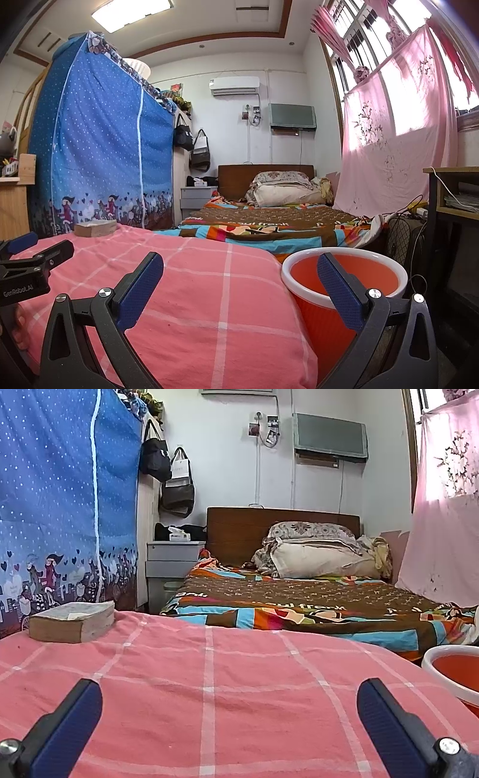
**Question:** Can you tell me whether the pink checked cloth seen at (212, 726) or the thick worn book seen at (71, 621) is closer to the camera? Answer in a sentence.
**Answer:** In the comparison between the pink checked cloth seen at (212, 726) and the thick worn book seen at (71, 621), the closer to the camera is the pink checked cloth.

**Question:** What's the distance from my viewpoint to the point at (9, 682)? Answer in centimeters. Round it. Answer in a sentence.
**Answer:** From the viewpoint of this photo, the point at (9, 682) is 20 cm away.

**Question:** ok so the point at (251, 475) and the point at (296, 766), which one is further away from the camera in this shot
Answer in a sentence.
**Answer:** Between the point at (251, 475) and the point at (296, 766), the object deeper in the scene is the point at (251, 475).

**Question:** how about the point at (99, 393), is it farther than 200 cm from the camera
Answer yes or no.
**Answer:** no

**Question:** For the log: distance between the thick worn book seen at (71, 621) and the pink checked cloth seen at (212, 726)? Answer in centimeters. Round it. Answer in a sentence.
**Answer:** The thick worn book seen at (71, 621) and the pink checked cloth seen at (212, 726) are 24 cm apart.

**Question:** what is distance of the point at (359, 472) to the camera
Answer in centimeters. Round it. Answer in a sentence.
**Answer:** From the lens, the point at (359, 472) is about 262 cm away.

